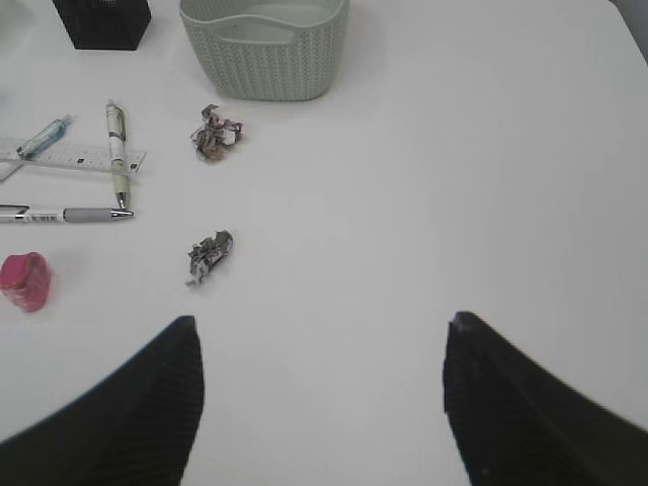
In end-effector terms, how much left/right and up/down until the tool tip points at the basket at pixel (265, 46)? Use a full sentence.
To center the basket on the tool axis, the gripper moves 4.2 cm to the left and 3.3 cm up.
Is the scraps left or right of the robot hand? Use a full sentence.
With the gripper as reference, the scraps sit to the left.
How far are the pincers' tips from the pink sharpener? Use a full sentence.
The Euclidean distance from the gripper fingertips to the pink sharpener is 32.3 cm.
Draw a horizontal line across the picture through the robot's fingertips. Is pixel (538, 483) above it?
No.
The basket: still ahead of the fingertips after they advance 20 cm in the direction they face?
Yes
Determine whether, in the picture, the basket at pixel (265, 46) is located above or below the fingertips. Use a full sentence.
In the picture, the basket at pixel (265, 46) is above the fingertips.
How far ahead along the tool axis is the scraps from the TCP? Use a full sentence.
Along where the gripper points, the separation between its tips and the scraps is 24.6 cm.
